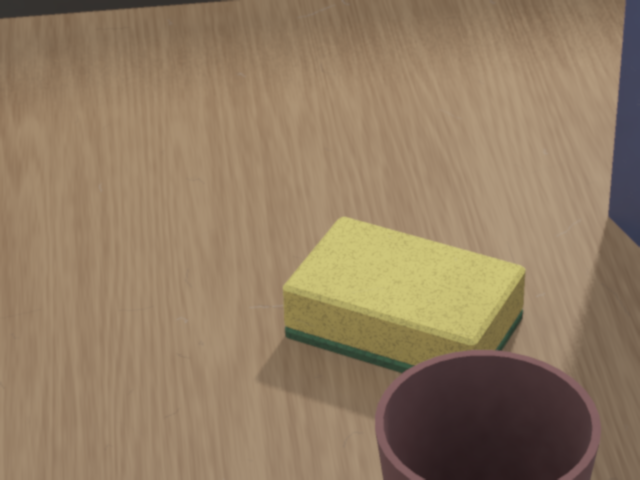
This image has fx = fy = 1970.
Prompt: Find the depth of the sponge at (400, 297). (in metres) Leave out the unit.
Response: 0.870

Prompt: how about the surface at (6, 130), is it farther than 1.6m from the camera
Response: no

Prompt: What's the difference between how far the surface at (249, 409) is and how far the surface at (584, 450) is from the camera, in metres? Leave out the unit.
Response: 0.157

Prompt: is the surface at (375, 390) more distant from the lens than the surface at (10, 172)
Response: no

Prompt: Can you see whether the surface at (436, 369) or the surface at (506, 96) is farther from the camera?
Response: surface at (506, 96)

